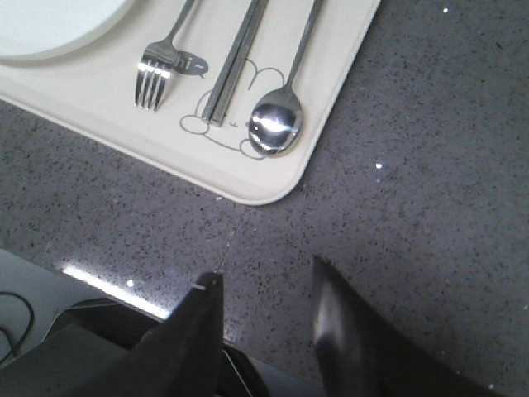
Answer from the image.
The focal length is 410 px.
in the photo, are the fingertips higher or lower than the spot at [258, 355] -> Higher
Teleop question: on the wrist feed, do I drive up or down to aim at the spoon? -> Up
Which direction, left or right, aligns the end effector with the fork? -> Left
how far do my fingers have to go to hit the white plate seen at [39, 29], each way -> Left 6.9 in, up 2.9 in, forward 9.4 in
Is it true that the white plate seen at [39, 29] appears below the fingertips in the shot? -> No
